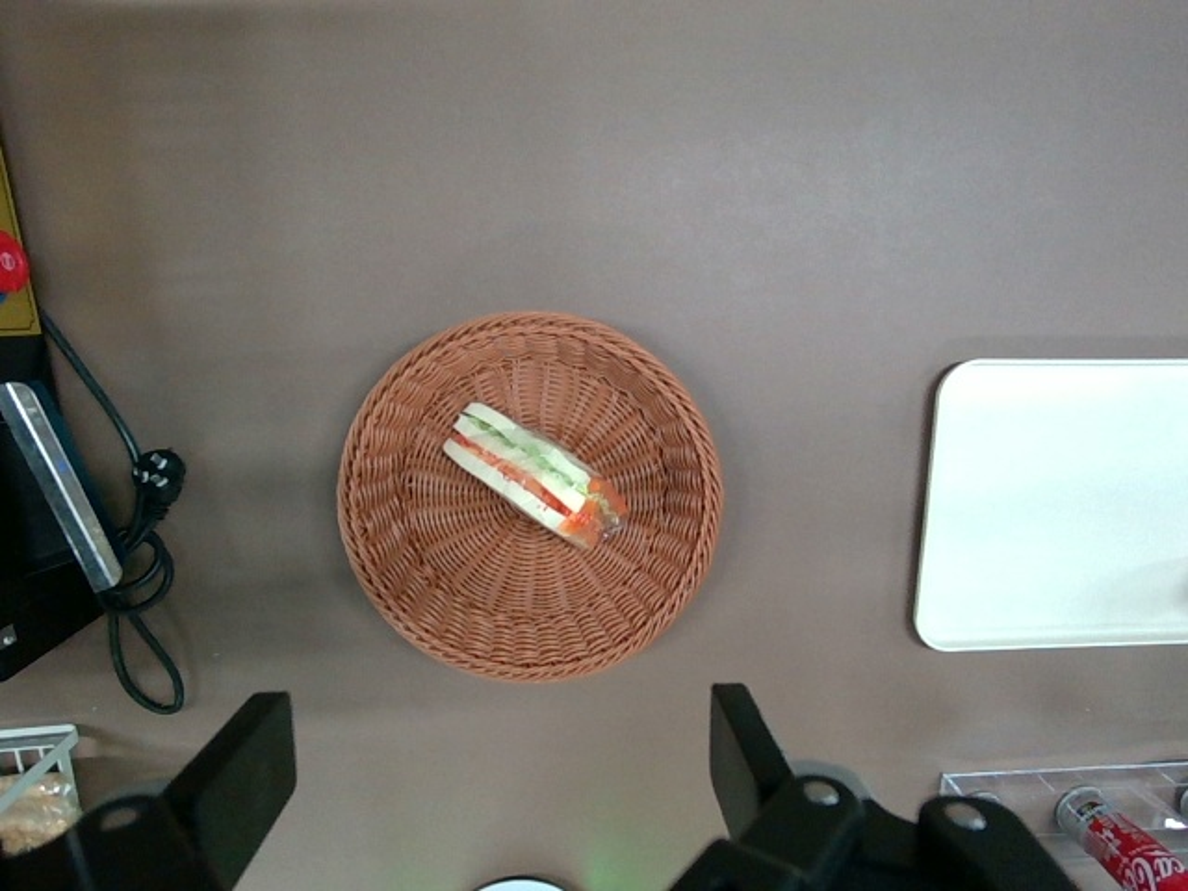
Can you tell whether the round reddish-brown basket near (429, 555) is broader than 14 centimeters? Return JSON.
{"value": true}
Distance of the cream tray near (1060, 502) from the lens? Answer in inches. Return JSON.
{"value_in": 25.1}
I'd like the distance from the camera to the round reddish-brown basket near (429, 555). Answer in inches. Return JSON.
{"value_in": 23.5}
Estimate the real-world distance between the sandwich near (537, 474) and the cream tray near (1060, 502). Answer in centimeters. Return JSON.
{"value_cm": 47.7}
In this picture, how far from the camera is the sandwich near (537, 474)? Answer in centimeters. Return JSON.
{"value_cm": 50.0}
